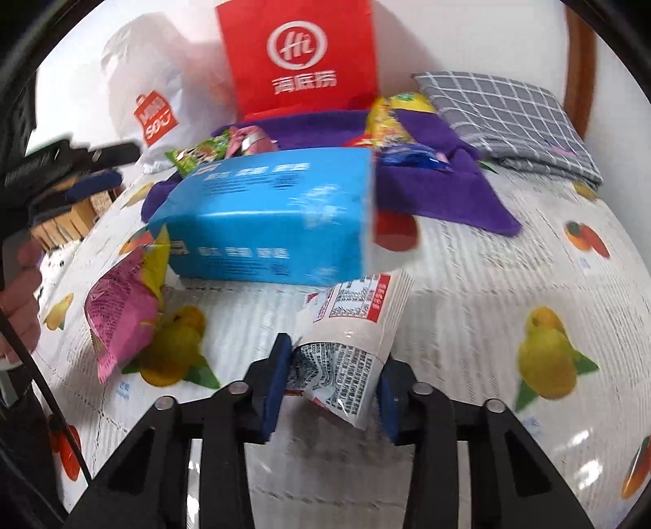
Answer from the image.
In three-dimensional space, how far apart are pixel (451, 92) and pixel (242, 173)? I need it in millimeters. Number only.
373

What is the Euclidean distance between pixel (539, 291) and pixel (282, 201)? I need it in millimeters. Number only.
182

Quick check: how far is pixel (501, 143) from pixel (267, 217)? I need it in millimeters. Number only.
301

